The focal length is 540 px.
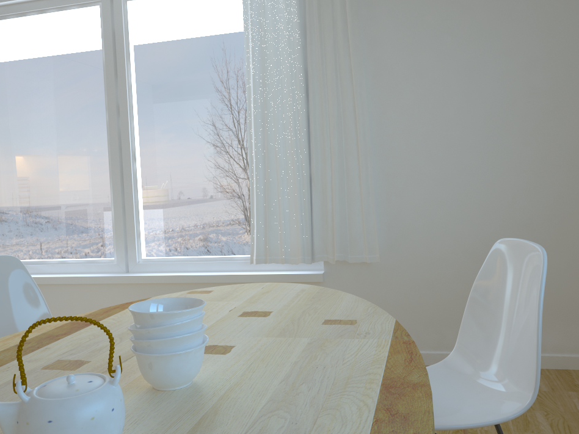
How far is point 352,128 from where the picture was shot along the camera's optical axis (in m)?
3.11

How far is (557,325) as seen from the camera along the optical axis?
9.78 ft

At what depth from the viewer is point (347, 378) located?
1.07m

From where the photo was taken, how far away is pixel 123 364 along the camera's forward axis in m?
1.24

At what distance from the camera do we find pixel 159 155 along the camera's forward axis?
3.60 meters

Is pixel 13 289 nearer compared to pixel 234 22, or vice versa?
pixel 13 289

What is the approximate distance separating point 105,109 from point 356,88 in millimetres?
1753

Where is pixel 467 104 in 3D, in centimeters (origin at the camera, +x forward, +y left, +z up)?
(300, -100, 63)

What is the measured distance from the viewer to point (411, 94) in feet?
10.1

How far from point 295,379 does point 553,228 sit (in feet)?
7.72

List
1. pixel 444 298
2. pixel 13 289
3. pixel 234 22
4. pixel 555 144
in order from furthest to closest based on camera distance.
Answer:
pixel 234 22
pixel 444 298
pixel 555 144
pixel 13 289

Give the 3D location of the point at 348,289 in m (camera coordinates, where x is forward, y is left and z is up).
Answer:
(3.26, -0.35, -0.43)

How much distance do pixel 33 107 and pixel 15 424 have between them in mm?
3520

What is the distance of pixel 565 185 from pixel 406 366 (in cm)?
224

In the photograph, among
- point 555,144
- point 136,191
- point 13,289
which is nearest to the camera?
point 13,289

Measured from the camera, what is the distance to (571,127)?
2.87 meters

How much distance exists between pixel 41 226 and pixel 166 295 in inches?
91.8

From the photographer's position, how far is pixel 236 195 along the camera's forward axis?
137 inches

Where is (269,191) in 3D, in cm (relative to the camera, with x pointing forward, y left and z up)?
(322, 12, 15)

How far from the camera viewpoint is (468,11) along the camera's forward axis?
9.68 feet

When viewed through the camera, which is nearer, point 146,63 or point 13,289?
point 13,289

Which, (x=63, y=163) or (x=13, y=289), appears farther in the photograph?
(x=63, y=163)

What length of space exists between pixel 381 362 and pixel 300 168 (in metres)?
2.10
